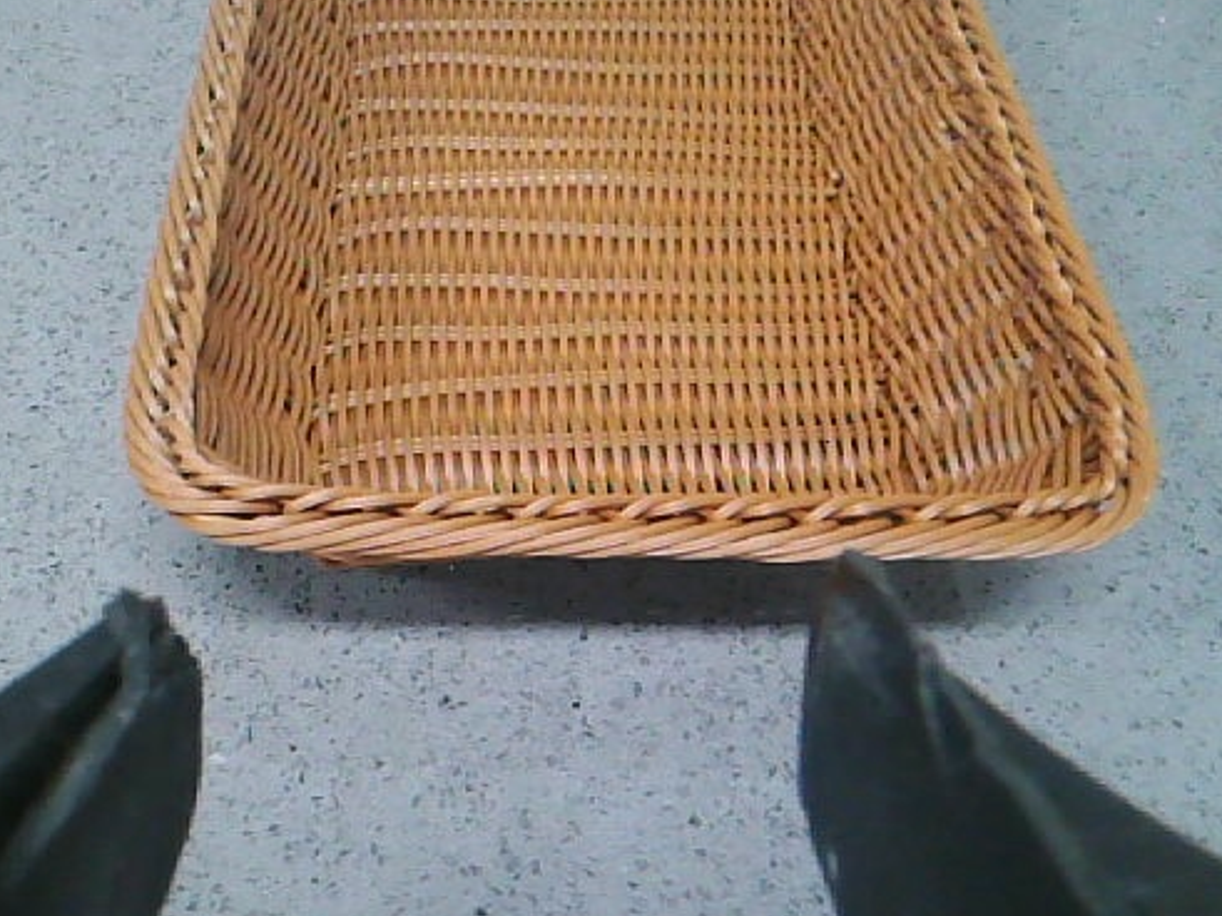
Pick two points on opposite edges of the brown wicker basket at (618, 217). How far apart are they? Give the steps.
Actual span ≈ 24.1 cm
Opposite edges: (167, 221), (1066, 221)
Span in pixels = 1066 − 167 = 899 px
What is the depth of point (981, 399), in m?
0.337
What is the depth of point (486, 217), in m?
0.402
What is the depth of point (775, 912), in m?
0.285
